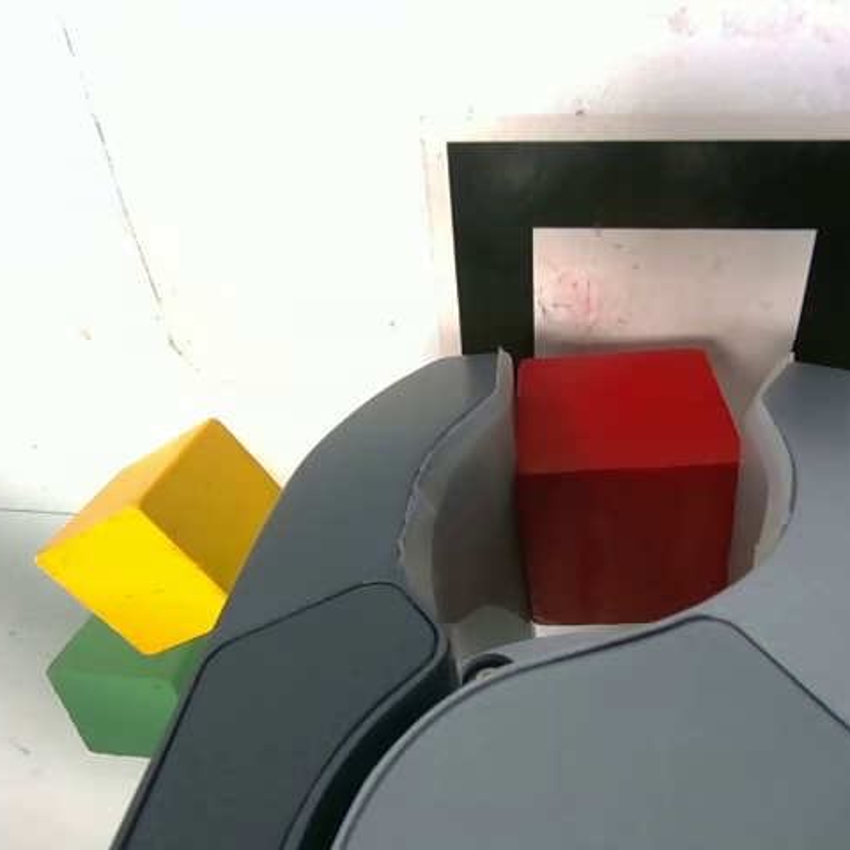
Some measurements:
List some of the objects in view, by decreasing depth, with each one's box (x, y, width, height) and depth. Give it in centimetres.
- green cube: [46, 616, 161, 142]; 20.0 cm
- yellow cube: [35, 420, 245, 233]; 16.6 cm

